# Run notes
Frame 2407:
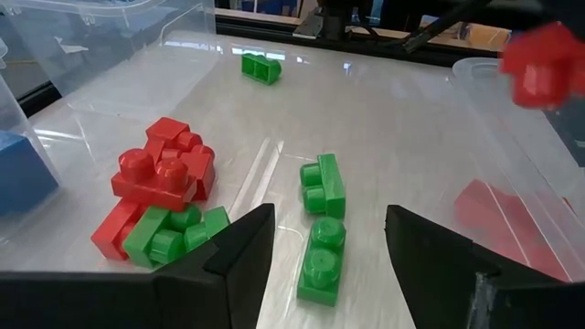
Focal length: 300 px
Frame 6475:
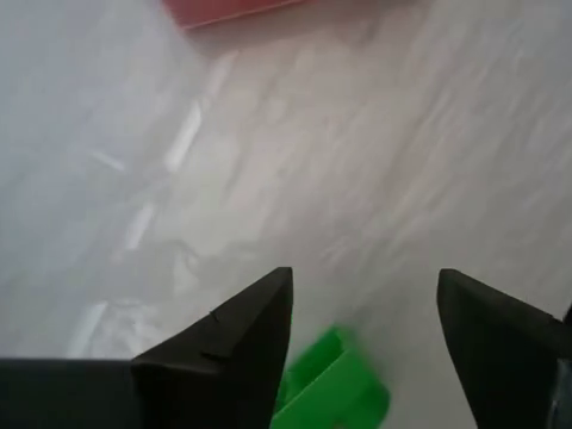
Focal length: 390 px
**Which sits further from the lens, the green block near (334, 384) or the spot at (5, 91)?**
The spot at (5, 91) sits farther back.

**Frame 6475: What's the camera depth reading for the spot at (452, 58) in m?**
Estimated at 0.187m.

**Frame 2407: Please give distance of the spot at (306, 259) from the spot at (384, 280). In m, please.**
0.075m

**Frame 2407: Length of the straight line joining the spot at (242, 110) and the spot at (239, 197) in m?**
Estimated: 0.170m.

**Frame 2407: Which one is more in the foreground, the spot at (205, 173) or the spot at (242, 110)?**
The spot at (205, 173) is closest.

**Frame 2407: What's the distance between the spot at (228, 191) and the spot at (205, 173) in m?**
Straight line: 0.035m.

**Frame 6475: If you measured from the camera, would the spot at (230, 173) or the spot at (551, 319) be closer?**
That's the spot at (551, 319).

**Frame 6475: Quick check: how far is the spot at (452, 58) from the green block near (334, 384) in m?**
It comes to 0.165m.

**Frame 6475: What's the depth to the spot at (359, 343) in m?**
0.188m, roughly.

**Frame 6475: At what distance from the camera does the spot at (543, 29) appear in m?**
The spot at (543, 29) sits about 0.184m away.

